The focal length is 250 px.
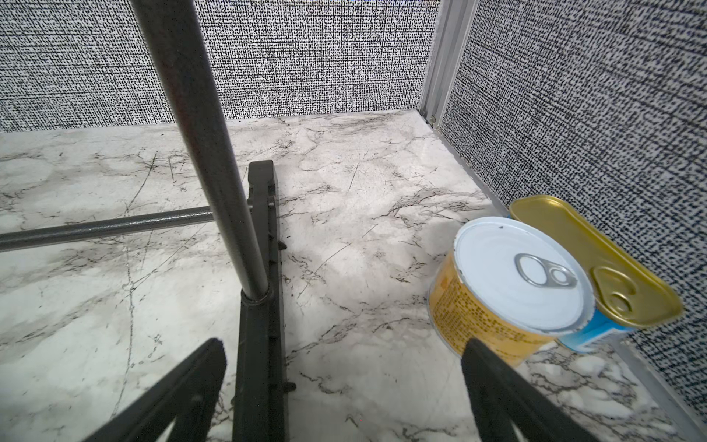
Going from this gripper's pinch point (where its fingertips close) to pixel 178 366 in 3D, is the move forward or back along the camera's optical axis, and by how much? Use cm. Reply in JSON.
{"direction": "back", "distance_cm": 2.1}

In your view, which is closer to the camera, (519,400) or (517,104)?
(519,400)

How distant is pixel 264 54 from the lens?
0.381 meters

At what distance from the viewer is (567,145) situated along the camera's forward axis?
26.4 centimetres

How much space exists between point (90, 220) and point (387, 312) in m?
0.301

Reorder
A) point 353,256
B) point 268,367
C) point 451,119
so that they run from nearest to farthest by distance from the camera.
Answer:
point 268,367 < point 353,256 < point 451,119

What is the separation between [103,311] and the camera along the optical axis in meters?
0.184

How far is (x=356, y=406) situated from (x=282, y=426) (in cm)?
4.6

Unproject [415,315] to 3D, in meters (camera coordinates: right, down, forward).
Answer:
(0.054, 0.071, 0.190)

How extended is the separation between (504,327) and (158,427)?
0.150 metres

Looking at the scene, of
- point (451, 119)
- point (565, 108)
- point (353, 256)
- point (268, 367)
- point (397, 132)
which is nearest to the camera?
point (268, 367)

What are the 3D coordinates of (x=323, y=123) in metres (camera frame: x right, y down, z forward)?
(-0.034, -0.137, 0.396)

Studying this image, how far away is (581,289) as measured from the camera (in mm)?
138

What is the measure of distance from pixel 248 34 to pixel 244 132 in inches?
5.14

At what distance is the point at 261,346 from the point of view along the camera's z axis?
0.148m

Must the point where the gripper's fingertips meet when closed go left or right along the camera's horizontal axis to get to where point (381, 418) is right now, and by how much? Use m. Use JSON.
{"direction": "right", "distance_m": 0.021}

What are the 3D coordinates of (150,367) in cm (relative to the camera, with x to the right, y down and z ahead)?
(-12.6, 9.2, 16.0)

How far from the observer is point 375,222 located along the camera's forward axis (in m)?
0.255

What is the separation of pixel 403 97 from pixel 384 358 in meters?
0.432

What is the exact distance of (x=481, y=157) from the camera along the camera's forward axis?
0.384m

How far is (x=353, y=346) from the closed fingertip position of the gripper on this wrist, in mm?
86

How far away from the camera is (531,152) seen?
0.305m

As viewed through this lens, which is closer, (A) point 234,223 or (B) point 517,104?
(A) point 234,223

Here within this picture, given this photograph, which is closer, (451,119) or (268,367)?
(268,367)

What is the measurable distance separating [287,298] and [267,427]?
8.2 cm

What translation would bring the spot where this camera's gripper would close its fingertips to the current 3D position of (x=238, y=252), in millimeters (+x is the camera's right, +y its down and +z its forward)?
(-59, -32, 40)

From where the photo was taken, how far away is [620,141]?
221 mm
